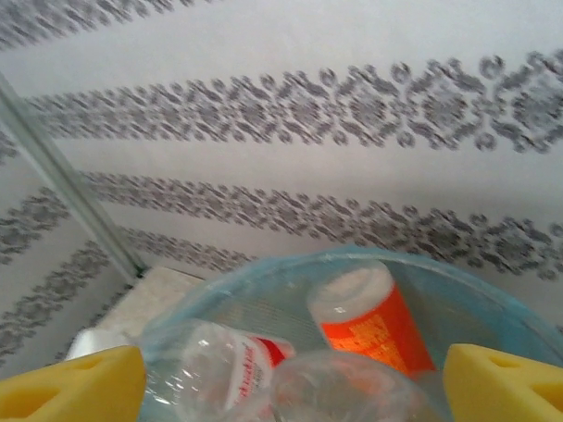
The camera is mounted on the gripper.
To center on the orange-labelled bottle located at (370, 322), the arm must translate right.
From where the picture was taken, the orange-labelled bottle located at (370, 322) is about 21.9 cm away.
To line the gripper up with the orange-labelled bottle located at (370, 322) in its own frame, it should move 4.7 cm right and 7.5 cm down.
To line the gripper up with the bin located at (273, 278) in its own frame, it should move 1.3 cm left and 7.7 cm down.
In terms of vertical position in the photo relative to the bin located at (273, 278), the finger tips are further down.
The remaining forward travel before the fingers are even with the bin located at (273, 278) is 15.4 cm.
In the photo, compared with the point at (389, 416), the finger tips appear higher.
